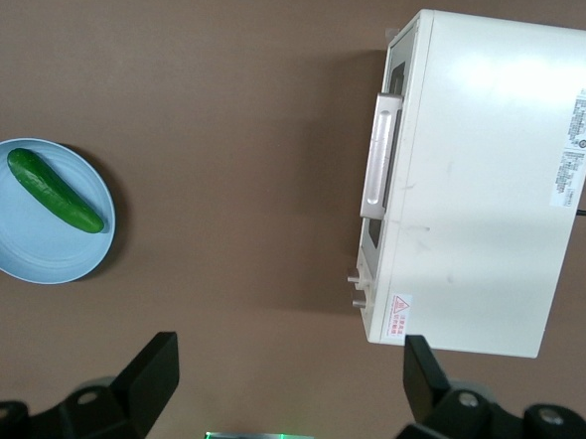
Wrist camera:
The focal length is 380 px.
Prompt: For the silver bar handle at pixel [389, 103], what's the left/right correction for the gripper? Tell me briefly.
Response: 78 mm right, approximately.

Prompt: how far forward along the approach axis is the silver bar handle at pixel [389, 103] relative to the finger tips
Tell me briefly.
Response: 257 mm.

